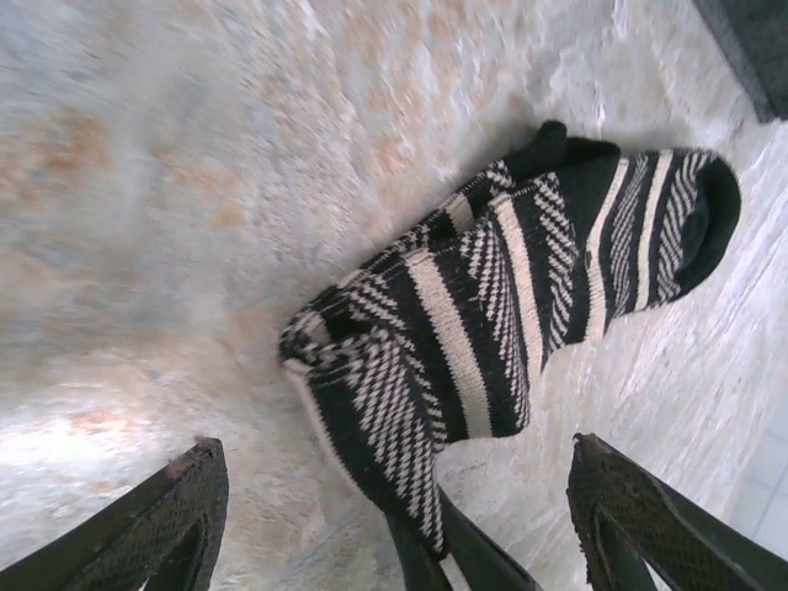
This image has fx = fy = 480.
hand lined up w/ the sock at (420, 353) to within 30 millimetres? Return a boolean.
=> True
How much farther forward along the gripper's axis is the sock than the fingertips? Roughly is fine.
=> 59 millimetres ahead.
